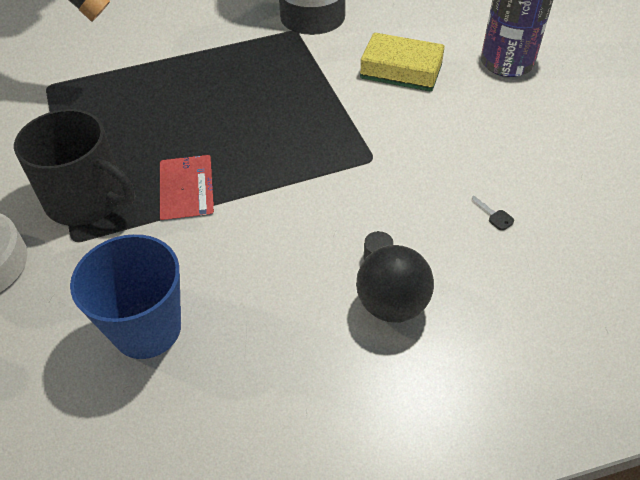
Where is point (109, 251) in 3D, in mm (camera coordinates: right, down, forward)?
(-175, 10, 546)

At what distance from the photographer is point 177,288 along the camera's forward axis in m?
0.52

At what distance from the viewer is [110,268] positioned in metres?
0.56

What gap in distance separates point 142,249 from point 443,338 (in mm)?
268

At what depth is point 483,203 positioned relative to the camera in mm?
665

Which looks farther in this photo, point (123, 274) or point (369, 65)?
point (369, 65)

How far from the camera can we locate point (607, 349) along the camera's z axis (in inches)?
22.09

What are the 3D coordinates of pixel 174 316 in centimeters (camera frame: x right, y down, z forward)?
(-11.9, 6.3, 54.0)

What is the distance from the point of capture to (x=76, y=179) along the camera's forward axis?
2.006 feet

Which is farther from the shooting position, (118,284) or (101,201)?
(101,201)

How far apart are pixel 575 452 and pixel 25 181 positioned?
0.59 m

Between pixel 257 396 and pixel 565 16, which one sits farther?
pixel 565 16

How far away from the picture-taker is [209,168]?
27.66 inches

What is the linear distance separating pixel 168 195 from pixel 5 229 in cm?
15.6

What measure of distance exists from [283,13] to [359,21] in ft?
0.34

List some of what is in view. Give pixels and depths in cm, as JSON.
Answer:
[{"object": "key", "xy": [496, 217], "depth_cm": 65.2}, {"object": "cup", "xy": [131, 290], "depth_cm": 58.1}]

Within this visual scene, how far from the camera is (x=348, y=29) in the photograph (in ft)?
2.85

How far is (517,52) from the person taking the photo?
0.76 m
